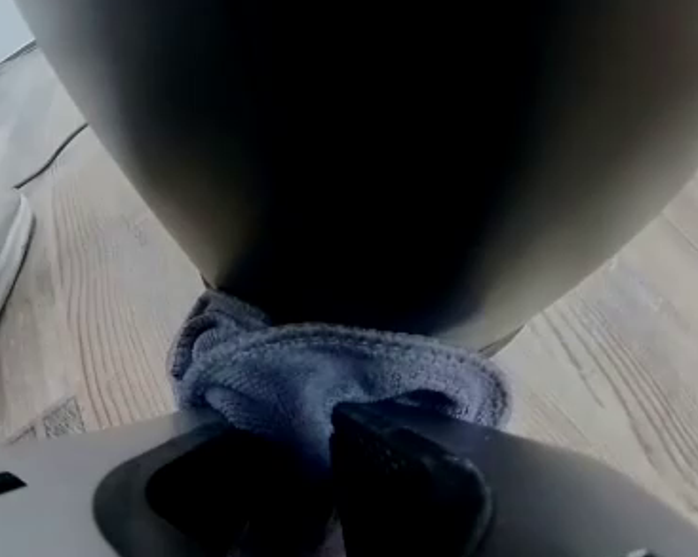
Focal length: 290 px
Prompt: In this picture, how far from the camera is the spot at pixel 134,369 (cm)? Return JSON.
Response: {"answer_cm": 12.3}

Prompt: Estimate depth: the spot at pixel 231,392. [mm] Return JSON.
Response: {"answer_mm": 84}

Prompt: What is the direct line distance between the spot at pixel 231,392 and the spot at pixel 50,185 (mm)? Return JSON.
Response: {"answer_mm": 311}

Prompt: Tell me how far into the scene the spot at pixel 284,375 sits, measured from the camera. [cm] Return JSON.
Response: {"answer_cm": 8.6}

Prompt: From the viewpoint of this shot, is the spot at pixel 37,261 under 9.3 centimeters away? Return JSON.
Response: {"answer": false}

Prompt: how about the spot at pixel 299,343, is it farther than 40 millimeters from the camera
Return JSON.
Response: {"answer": true}

